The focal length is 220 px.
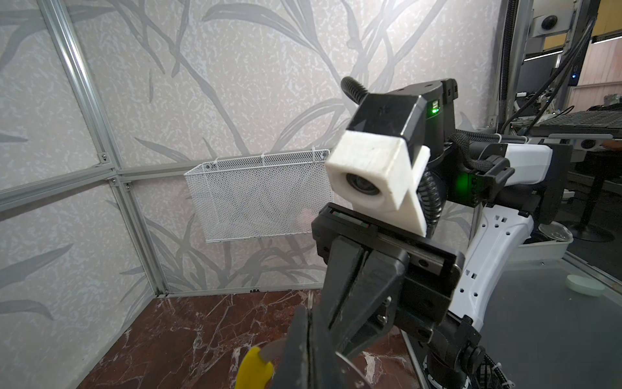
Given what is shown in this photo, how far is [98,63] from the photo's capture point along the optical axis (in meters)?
0.543

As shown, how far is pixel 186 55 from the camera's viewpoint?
538mm

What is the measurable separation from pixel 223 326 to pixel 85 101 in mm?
635

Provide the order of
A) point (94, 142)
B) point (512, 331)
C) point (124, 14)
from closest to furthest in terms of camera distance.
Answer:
point (512, 331) < point (124, 14) < point (94, 142)

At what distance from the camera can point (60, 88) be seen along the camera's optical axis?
509 mm

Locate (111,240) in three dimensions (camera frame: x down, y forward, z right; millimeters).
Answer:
(122, 608, -554)

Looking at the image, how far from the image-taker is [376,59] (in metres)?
0.526

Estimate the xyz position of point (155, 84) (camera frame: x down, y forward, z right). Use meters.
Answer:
(-0.262, 0.559, -0.396)

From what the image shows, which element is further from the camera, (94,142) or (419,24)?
(94,142)

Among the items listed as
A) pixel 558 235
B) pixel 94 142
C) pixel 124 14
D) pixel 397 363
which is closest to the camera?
pixel 397 363

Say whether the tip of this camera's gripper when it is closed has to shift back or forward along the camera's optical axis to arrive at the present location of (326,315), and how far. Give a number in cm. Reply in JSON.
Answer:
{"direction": "forward", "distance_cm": 3.3}

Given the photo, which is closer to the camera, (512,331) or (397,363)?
(397,363)

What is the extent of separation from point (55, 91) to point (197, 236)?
0.459 metres

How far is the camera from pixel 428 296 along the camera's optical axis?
5.56 inches

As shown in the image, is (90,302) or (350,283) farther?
(90,302)

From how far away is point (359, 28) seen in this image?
508 millimetres

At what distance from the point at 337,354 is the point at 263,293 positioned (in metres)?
0.594

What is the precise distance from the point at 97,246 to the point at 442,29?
3.254ft

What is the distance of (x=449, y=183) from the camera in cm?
22.2

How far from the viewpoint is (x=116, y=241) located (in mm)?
618

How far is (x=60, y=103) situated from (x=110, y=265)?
39.2cm

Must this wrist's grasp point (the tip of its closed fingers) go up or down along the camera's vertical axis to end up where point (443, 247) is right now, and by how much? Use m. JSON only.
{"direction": "up", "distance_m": 0.019}

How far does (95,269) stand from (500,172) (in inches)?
33.23

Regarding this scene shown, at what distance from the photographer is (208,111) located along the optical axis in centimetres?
57.7

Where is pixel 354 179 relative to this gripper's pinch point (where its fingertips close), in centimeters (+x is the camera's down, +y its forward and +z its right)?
(-5.7, 1.1, 2.2)

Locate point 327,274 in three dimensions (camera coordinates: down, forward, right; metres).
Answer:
(0.049, 0.142, 0.011)

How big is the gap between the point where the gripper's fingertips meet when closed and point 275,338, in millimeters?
512
